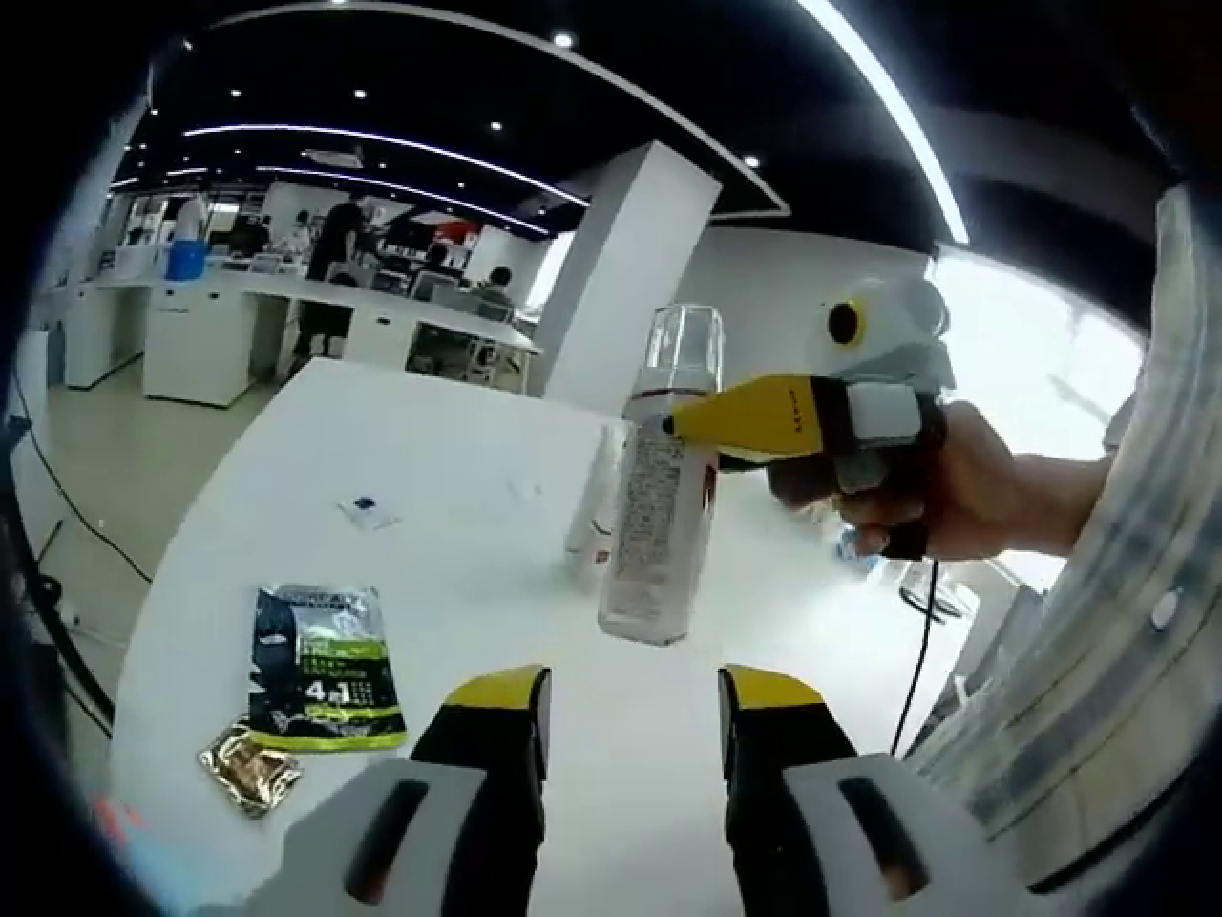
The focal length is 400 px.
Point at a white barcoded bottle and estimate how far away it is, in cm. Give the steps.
Location: (669, 478)
Opposite edges: (621, 467), (714, 480)
Size in the image = √((714 - 621)² + (480 - 467)²) = 94 px
Actual size ≈ 2.9 cm
Depth = focal length × actual size / size in the image = 400 × 2.9 / 94 = 12.3 cm
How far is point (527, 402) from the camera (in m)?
1.08
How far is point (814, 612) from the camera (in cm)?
59.7
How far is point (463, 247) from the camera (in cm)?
504.9
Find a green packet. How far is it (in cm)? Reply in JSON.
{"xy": [325, 696], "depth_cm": 18.8}
